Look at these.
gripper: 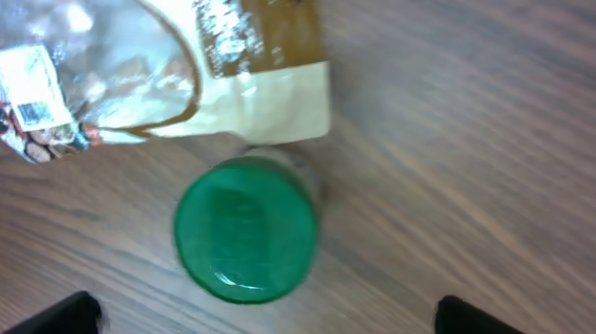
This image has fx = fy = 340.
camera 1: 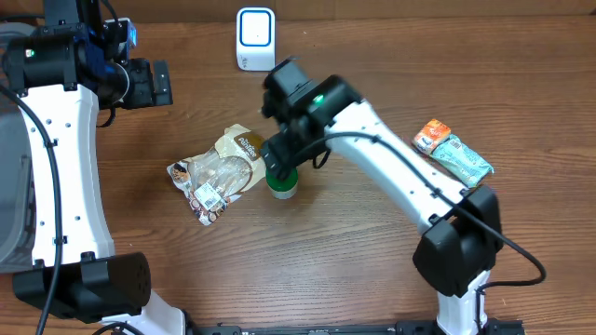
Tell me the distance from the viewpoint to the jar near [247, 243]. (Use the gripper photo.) 149 millimetres
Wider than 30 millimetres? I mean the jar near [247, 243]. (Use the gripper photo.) yes
